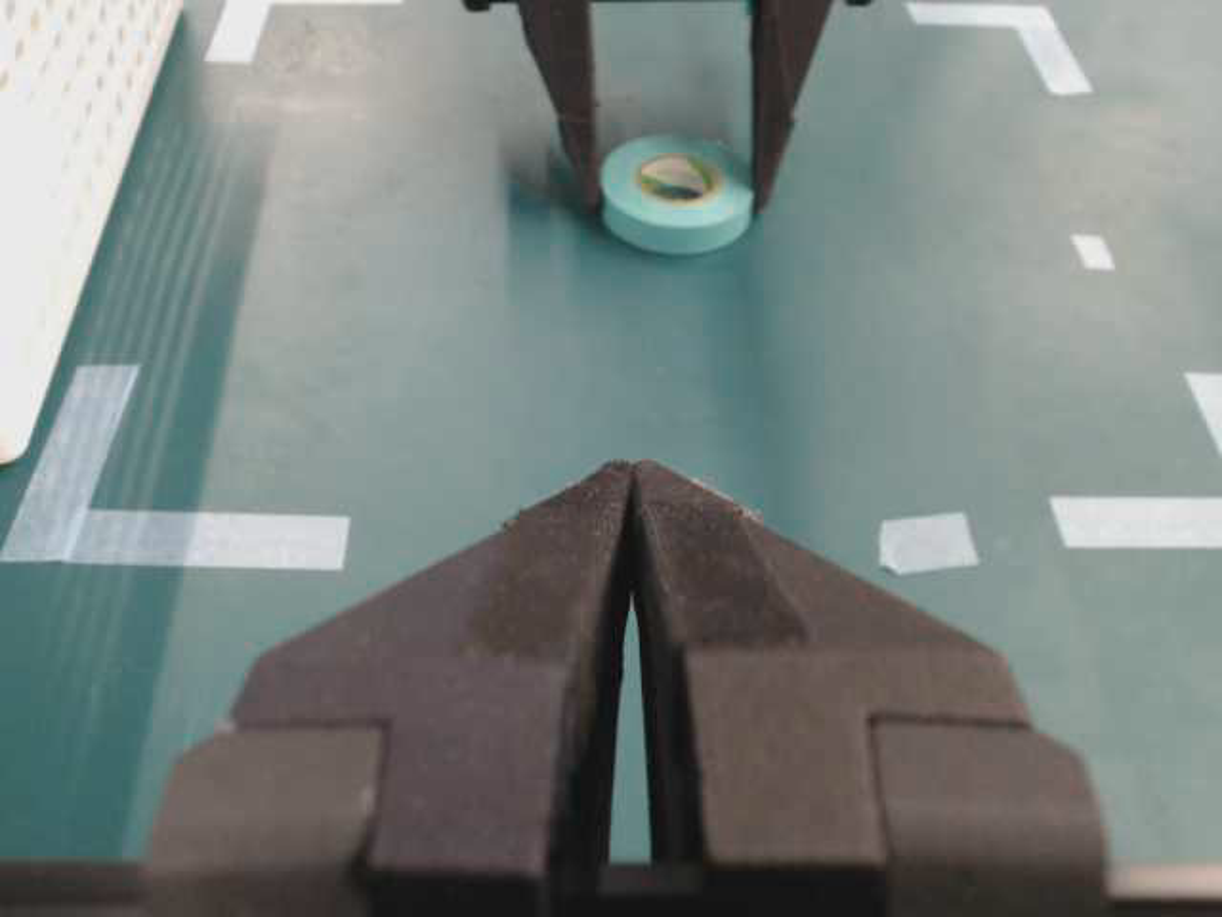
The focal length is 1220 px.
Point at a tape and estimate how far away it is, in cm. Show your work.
Location: (680, 199)
Edge pixels: (604, 195), (753, 195)
Size in pixels = 753 − 604 = 149 px
Physical size ≈ 5.1 cm
Distance = focal length × physical size ÷ size in pixels = 1220 × 5.1 ÷ 149 = 41.8 cm
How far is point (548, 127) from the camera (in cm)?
45.1
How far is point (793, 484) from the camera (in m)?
0.341
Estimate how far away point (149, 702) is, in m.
0.285
